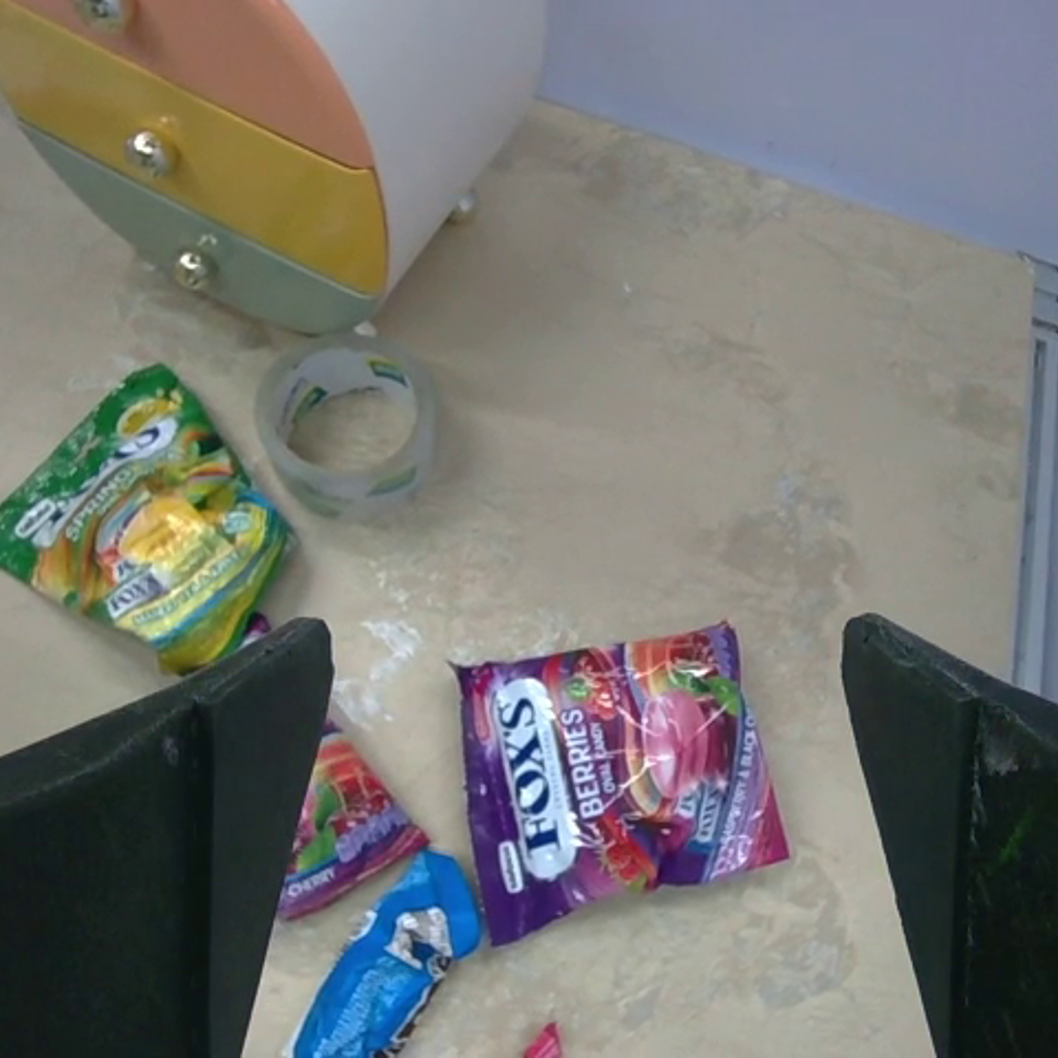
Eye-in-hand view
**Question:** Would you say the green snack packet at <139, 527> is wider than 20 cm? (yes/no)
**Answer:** No

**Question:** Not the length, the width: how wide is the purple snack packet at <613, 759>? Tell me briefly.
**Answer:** The purple snack packet at <613, 759> is roughly 14.5 cm across.

